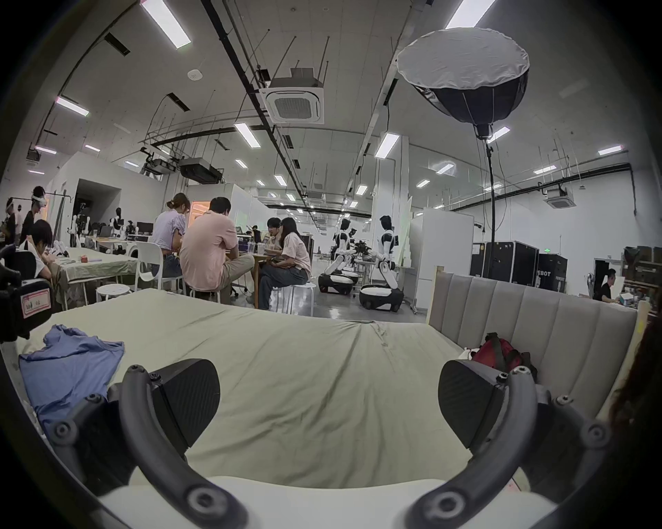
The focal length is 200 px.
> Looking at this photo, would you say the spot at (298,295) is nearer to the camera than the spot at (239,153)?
yes
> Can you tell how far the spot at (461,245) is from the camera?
That's 2.84 m.
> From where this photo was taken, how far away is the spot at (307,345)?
0.75 m.
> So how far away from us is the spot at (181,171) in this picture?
5.03 m from the camera.
